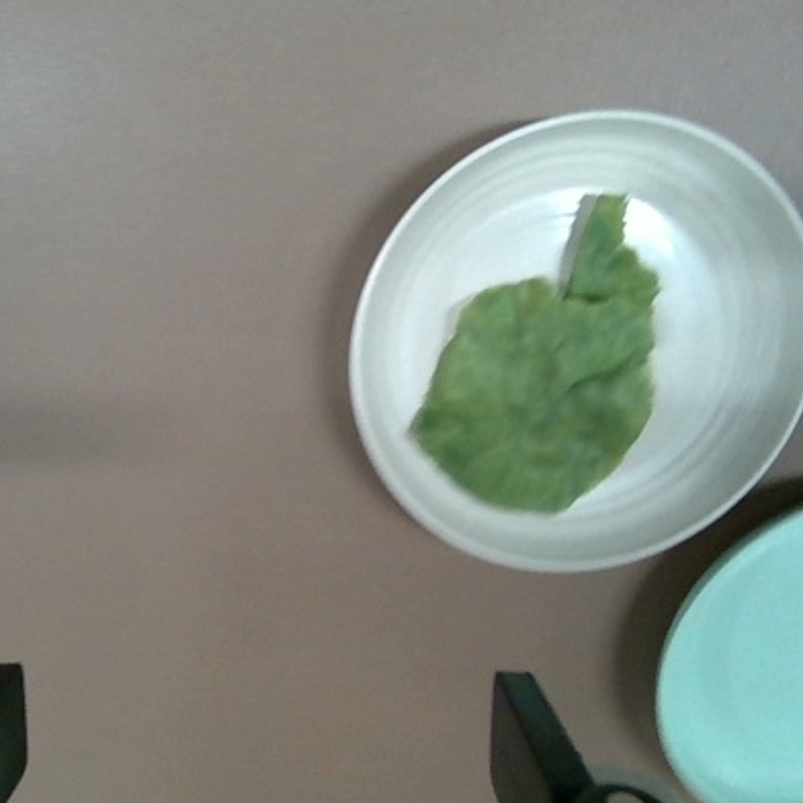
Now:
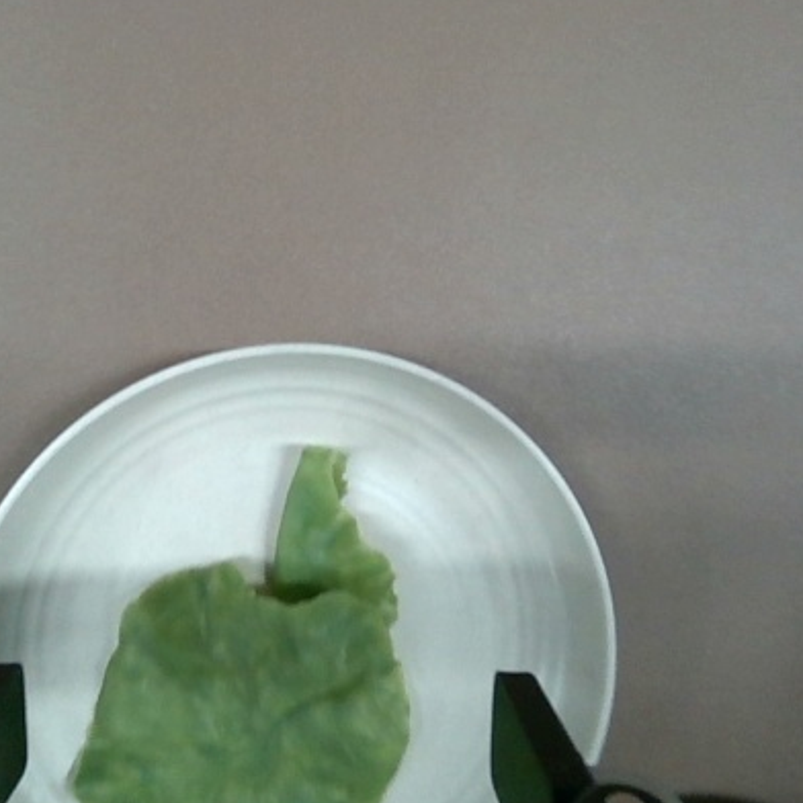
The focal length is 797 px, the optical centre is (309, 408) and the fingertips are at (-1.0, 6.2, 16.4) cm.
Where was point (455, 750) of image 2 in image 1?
[681, 425]
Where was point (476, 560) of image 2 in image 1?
[716, 283]
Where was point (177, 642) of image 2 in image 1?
[496, 334]
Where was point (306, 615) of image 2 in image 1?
[599, 312]
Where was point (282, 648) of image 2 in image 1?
[578, 336]
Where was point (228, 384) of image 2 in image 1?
[551, 144]
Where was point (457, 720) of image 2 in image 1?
[686, 402]
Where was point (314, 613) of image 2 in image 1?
[605, 311]
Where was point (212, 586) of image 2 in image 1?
[522, 296]
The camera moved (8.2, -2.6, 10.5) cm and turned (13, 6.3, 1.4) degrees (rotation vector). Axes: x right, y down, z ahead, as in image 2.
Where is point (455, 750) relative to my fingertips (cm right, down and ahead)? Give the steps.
Same point in image 1: (681, 425)
Lens distortion: small
With the camera's turn undone = (681, 425) rotated by (-13, -6.3, -1.4) degrees = (590, 597)
Disparity in y = 597 - 750 = -153 px
Pixels from centre = 597 - 408 = 189 px
Depth = (focal length × move down - pixels from centre × move ahead) / disparity = (797 × (-2.6) - 189 × 10.5) / (-153) = (-2072.2 - 1984.5) / (-153) = -4056.7 / (-153) = 26.5 cm
Right of the camera = (x - centre x) × depth / focal length = (455 - 309) × 26.5 / 797 = 4.9 cm
Down from the camera = (y - centre y) × depth / focal length = (750 - 408) × 26.5 / 797 = 11.4 cm
From the fingertips = (right, down, depth) - fingertips = (4.9, 11.4, 26.5) - (-1.0, 6.2, 16.4) = (5.9, 5.2, 10.1) cm
If I closed now, would that point be between the fingertips? no
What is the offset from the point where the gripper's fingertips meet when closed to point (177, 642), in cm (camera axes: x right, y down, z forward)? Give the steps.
Same point in image 1: (496, 334)
Lens distortion: small
With the camera's turn undone = (496, 334) rotated by (-13, -6.3, -1.4) degrees = (406, 512)
Disparity in x = 406 - 177 = 229 px
Pixels from centre = 406 - 309 = 97 px
Depth = (focal length × move right - pixels from centre × move ahead) / disparity = (797 × 8.2 - 97 × 10.5) / 229 = (6535.4 - 1018.5) / 229 = 5516.9 / 229 = 24.1 cm
Right of the camera = (x - centre x) × depth / focal length = (177 - 309) × 24.1 / 797 = -4.0 cm
Down from the camera = (y - centre y) × depth / focal length = (642 - 408) × 24.1 / 797 = 7.1 cm
From the fingertips = (right, down, depth) - fingertips = (-4.0, 7.1, 24.1) - (-1.0, 6.2, 16.4) = (-3.0, 0.9, 7.7) cm
If I closed now, would that point be between the fingertips? no
